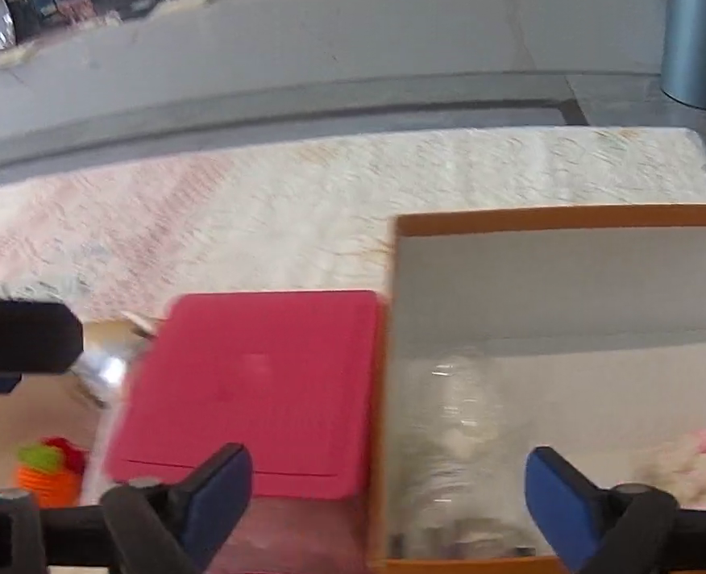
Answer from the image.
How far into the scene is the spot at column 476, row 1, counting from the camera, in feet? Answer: I'd estimate 5.2 ft.
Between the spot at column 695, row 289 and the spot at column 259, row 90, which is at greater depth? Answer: The spot at column 259, row 90 is further away.
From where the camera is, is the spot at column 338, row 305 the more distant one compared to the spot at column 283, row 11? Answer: no
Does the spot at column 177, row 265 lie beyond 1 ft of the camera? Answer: yes
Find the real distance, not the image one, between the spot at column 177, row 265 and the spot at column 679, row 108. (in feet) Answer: Somewhere around 4.9 ft.
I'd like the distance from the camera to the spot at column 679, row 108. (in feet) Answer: Somewhere near 4.8 ft.
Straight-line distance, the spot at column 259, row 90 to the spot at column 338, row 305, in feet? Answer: About 5.5 ft apart.
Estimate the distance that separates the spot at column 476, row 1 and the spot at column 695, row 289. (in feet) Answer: They're about 4.8 ft apart.
